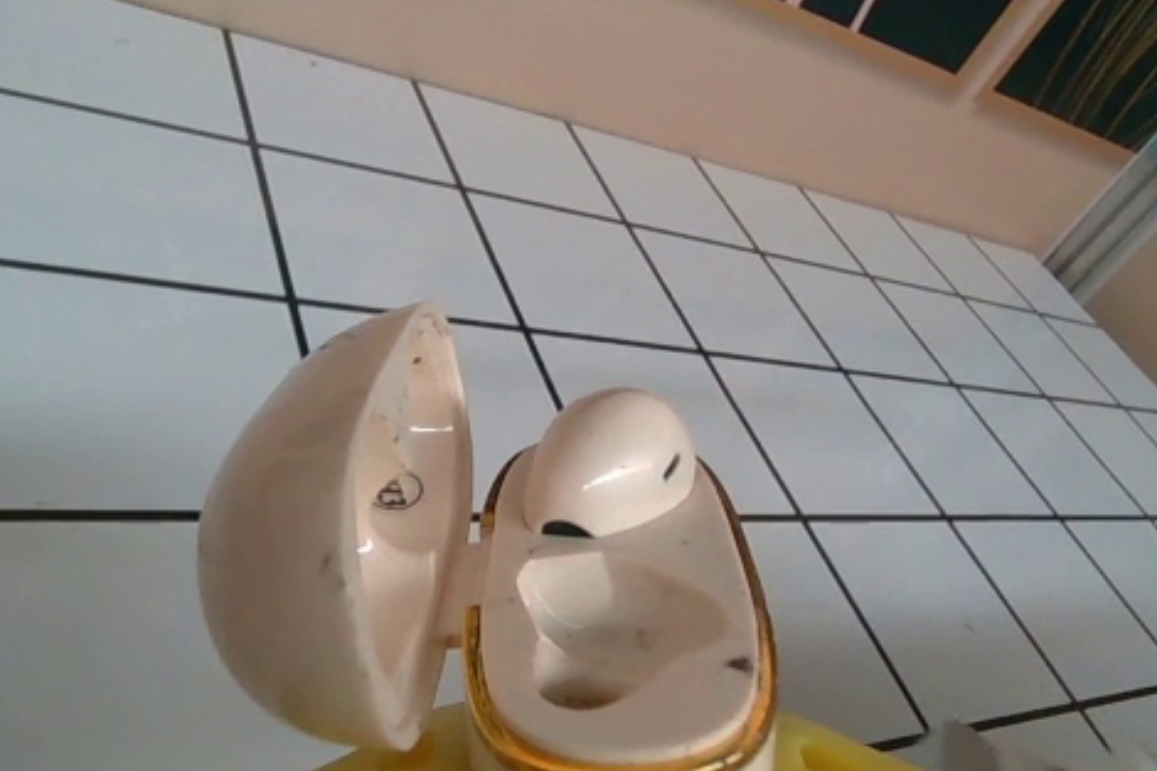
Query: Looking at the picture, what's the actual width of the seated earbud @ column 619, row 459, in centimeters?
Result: 1.5 centimeters
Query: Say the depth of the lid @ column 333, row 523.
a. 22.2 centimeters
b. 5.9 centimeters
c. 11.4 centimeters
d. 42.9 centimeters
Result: b. 5.9 centimeters
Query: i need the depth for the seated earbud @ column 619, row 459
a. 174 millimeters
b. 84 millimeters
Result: b. 84 millimeters
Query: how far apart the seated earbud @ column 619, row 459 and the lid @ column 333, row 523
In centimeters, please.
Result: 3.1 centimeters
